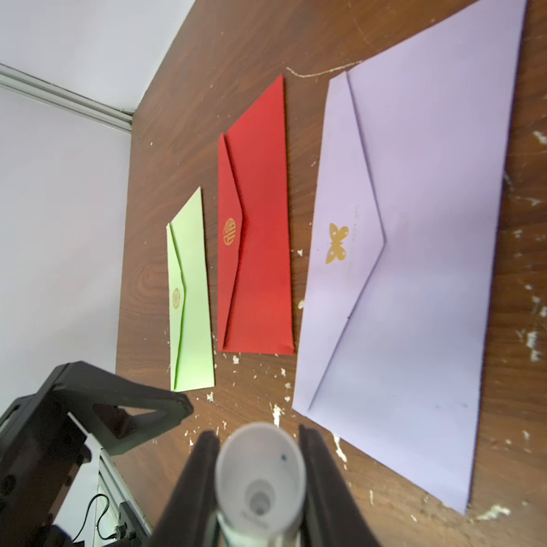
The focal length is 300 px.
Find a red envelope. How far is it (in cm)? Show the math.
Pixel: (259, 237)
Edge pixels: (255, 101), (255, 353)
Span in the image = 353 − 101 = 252 px
Real span ≈ 25.4 cm
Depth = focal length × real span ÷ span in the image = 300 × 25.4 ÷ 252 = 30.2 cm
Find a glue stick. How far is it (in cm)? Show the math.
Pixel: (259, 473)
Edge pixels: (214, 483), (306, 486)
Span in the image = √((306 − 214)² + (486 − 483)²) = 92 px
Real span ≈ 2.1 cm
Depth = focal length × real span ÷ span in the image = 300 × 2.1 ÷ 92 = 6.8 cm
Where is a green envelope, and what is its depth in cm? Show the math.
Pixel: (190, 302)
Edge pixels: (188, 199), (192, 390)
Span in the image = √((192 − 188)² + (390 − 199)²) = 191 px
Real span ≈ 25.3 cm
Depth = focal length × real span ÷ span in the image = 300 × 25.3 ÷ 191 = 39.7 cm
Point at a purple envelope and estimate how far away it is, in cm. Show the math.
Pixel: (413, 260)
Edge pixels: (379, 462), (429, 28)
Span in the image = √((429 − 379)² + (462 − 28)²) = 437 px
Real span ≈ 25.0 cm
Depth = focal length × real span ÷ span in the image = 300 × 25.0 ÷ 437 = 17.2 cm
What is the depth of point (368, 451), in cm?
18.5
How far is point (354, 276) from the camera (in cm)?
20.9
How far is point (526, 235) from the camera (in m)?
0.139
